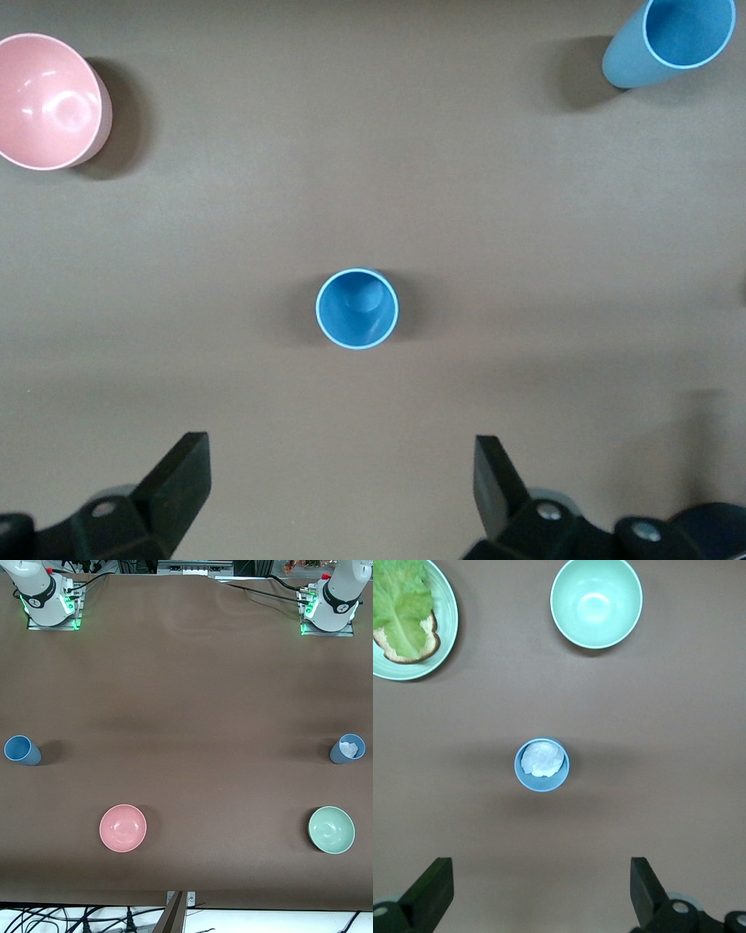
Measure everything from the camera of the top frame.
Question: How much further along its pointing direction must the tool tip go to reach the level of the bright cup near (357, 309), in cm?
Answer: about 37.5 cm

